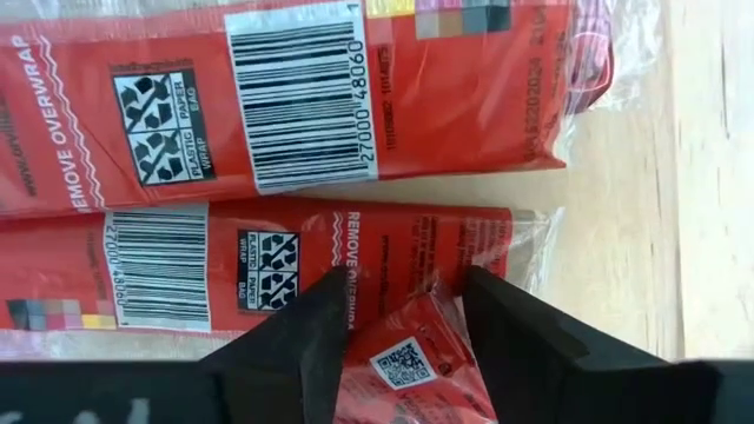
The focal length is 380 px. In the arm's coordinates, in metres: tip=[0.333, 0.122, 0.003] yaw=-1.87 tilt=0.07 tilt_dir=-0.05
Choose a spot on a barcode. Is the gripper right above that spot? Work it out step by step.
Barcode: pixel (297, 45)
Spot straight below the gripper: (412, 278)
Gap right in the picture ≈ -0.027 m
Gap up in the picture ≈ 0.060 m
Picture right, in the arm's axes = (cos(yaw), sin(yaw)) = (cos(-1.87), sin(-1.87)) = (-0.295, -0.956)
Picture up, in the arm's axes = (-sin(yaw), cos(yaw)) = (0.956, -0.295)
Move = gap right × picture right + gap up × picture up = -0.027 × (-0.295, -0.956) + 0.060 × (0.956, -0.295) = (0.065, 0.008) m
Goal = tip + move = (0.333, 0.122) + (0.065, 0.008) = (0.398, 0.130) m
Length of the move = √(0.065² + 0.008²) = 0.065 m
Lined up (within 0.02 m)? 0.065 ≥ 0.02, so no
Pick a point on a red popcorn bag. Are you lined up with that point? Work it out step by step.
Red popcorn bag: pixel (190, 270)
Spot straight below the gripper: (412, 278)
Gap right in the picture ≈ -0.060 m
Gap up in the picture ≈ 0.005 m
Picture right, in the arm's axes = (cos(yaw), sin(yaw)) = (cos(-1.87), sin(-1.87)) = (-0.295, -0.956)
Picture up, in the arm's axes = (-sin(yaw), cos(yaw)) = (0.956, -0.295)
Move = gap right × picture right + gap up × picture up = -0.060 × (-0.295, -0.956) + 0.005 × (0.956, -0.295) = (0.022, 0.056) m
Goal = tip + move = (0.333, 0.122) + (0.022, 0.056) = (0.355, 0.178) m
Length of the move = √(0.022² + 0.056²) = 0.060 m
Lined up (within 0.02 m)? 0.060 ≥ 0.02, so no
